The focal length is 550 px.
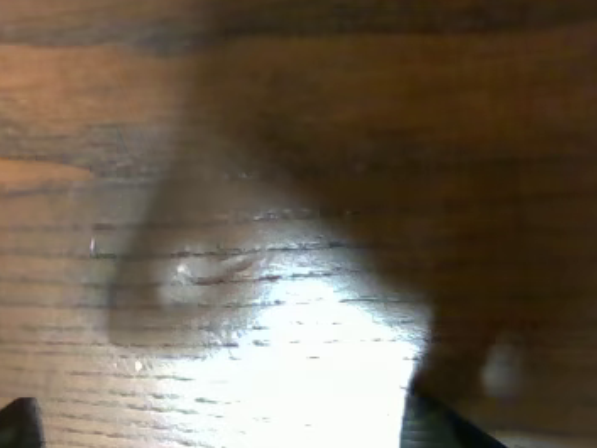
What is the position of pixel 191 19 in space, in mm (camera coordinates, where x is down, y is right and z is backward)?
(-31, -16, -84)

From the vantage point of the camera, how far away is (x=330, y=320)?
0.096 metres

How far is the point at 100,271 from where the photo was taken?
0.333 feet

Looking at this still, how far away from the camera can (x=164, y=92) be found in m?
0.088

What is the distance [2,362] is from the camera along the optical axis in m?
0.114

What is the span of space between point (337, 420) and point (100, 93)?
72 millimetres

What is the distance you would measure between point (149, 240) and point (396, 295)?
1.73 inches

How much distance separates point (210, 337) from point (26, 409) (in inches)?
1.35

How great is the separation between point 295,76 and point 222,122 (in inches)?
0.54

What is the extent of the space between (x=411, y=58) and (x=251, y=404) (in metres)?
0.068

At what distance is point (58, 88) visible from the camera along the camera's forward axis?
0.091 m

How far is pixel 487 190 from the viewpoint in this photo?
0.084m

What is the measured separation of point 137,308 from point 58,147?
3.4 cm

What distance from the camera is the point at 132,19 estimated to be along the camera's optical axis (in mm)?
85

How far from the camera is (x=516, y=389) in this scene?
0.094m

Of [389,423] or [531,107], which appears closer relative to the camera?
[531,107]

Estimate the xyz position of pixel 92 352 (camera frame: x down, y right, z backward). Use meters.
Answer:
(0.027, -0.043, -0.108)

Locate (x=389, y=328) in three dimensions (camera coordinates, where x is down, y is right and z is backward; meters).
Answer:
(0.018, 0.015, -0.094)

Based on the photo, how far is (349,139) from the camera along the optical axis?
0.280 feet
